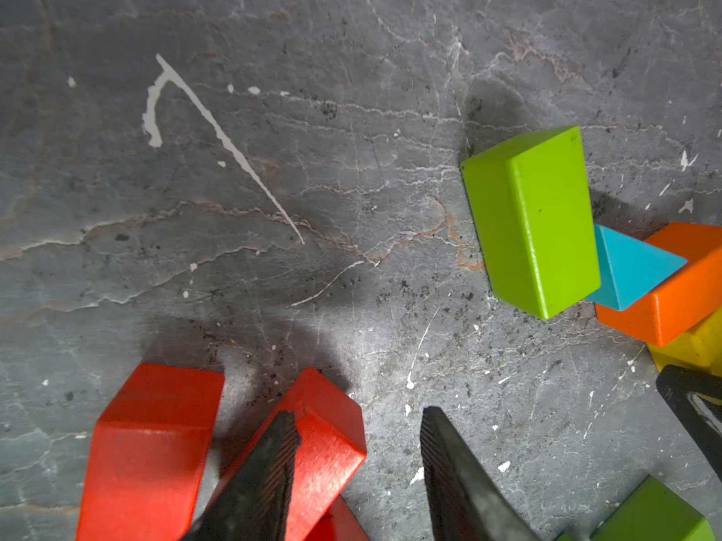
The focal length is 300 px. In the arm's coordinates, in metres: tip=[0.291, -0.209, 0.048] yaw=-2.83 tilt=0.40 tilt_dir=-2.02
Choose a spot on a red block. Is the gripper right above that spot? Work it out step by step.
Red block: pixel (156, 423)
Spot straight below the gripper: (334, 371)
Offset right in the image ~ -0.057 m
Offset up in the image ~ 0.008 m (measured in the arm's xy plane; from this camera angle, the point appears below the landing spot)
Image right, in the arm's axes = (cos(yaw), sin(yaw)) = (cos(-2.83), sin(-2.83)) = (-0.952, -0.307)
Image up, in the arm's axes = (-sin(yaw), cos(yaw)) = (0.307, -0.952)
Move = offset right * image right + offset up * image up = -0.057 * (-0.952, -0.307) + 0.008 * (0.307, -0.952) = (0.057, 0.010) m
New position = tip + move = (0.291, -0.209) + (0.057, 0.010) = (0.348, -0.199) m
Length of the move = sqrt(0.057**2 + 0.010**2) = 0.058 m
Lined up (within 0.02 m)? 0.058 >= 0.02, so no
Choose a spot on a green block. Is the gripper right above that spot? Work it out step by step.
Green block: pixel (526, 179)
Spot straight below the gripper: (334, 371)
Offset right in the image ~ 0.058 m
Offset up in the image ~ 0.073 m
Image right, in the arm's axes = (cos(yaw), sin(yaw)) = (cos(-2.83), sin(-2.83)) = (-0.952, -0.307)
Image up, in the arm's axes = (-sin(yaw), cos(yaw)) = (0.307, -0.952)
Move = offset right * image right + offset up * image up = 0.058 * (-0.952, -0.307) + 0.073 * (0.307, -0.952) = (-0.033, -0.087) m
New position = tip + move = (0.291, -0.209) + (-0.033, -0.087) = (0.258, -0.296) m
Length of the move = sqrt((-0.033)**2 + (-0.087)**2) = 0.093 m
Lined up (within 0.02 m)? 0.093 >= 0.02, so no
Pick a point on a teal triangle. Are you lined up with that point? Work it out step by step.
Teal triangle: pixel (637, 265)
Spot straight below the gripper: (334, 371)
Offset right in the image ~ 0.118 m
Offset up in the image ~ 0.042 m
Image right, in the arm's axes = (cos(yaw), sin(yaw)) = (cos(-2.83), sin(-2.83)) = (-0.952, -0.307)
Image up, in the arm's axes = (-sin(yaw), cos(yaw)) = (0.307, -0.952)
Move = offset right * image right + offset up * image up = 0.118 * (-0.952, -0.307) + 0.042 * (0.307, -0.952) = (-0.099, -0.076) m
New position = tip + move = (0.291, -0.209) + (-0.099, -0.076) = (0.192, -0.285) m
Length of the move = sqrt((-0.099)**2 + (-0.076)**2) = 0.125 m
Lined up (within 0.02 m)? 0.125 >= 0.02, so no
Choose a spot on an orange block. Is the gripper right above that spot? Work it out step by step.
Orange block: pixel (712, 278)
Spot straight below the gripper: (334, 371)
Offset right in the image ~ 0.167 m
Offset up in the image ~ 0.033 m
Image right, in the arm's axes = (cos(yaw), sin(yaw)) = (cos(-2.83), sin(-2.83)) = (-0.952, -0.307)
Image up, in the arm's axes = (-sin(yaw), cos(yaw)) = (0.307, -0.952)
Move = offset right * image right + offset up * image up = 0.167 * (-0.952, -0.307) + 0.033 * (0.307, -0.952) = (-0.149, -0.083) m
New position = tip + move = (0.291, -0.209) + (-0.149, -0.083) = (0.142, -0.292) m
Length of the move = sqrt((-0.149)**2 + (-0.083)**2) = 0.171 m
Lined up (within 0.02 m)? 0.171 >= 0.02, so no
